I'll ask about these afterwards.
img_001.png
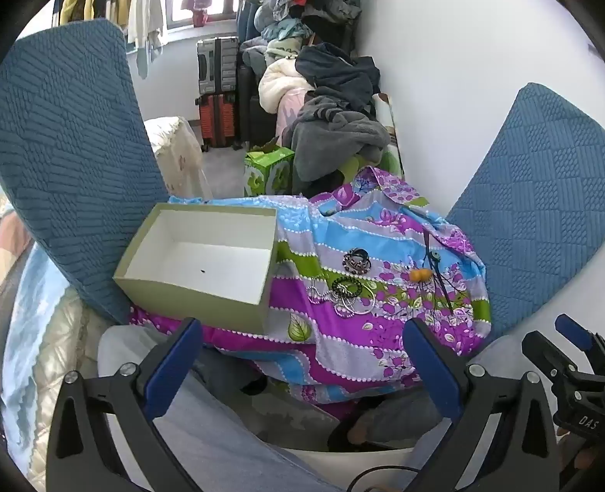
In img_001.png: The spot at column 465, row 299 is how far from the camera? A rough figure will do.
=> 406mm
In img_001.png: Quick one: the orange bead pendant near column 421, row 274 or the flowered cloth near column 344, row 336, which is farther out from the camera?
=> the orange bead pendant
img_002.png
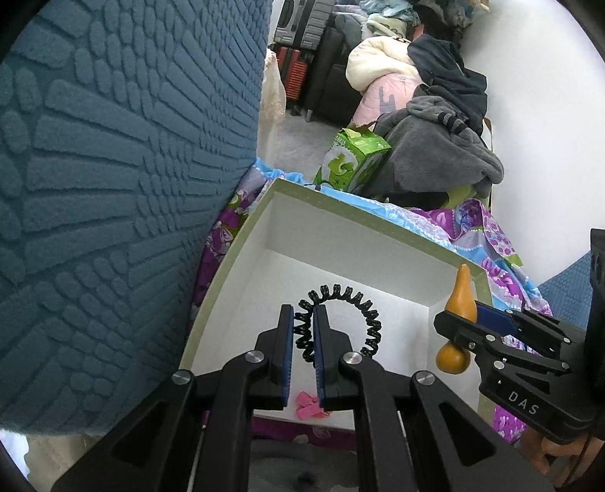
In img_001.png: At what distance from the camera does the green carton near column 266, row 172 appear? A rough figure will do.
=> 830mm
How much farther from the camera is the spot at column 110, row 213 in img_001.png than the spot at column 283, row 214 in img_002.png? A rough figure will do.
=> 78mm
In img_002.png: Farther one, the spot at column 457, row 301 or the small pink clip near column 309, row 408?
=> the small pink clip near column 309, row 408
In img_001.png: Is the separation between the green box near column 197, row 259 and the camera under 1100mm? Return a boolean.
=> true
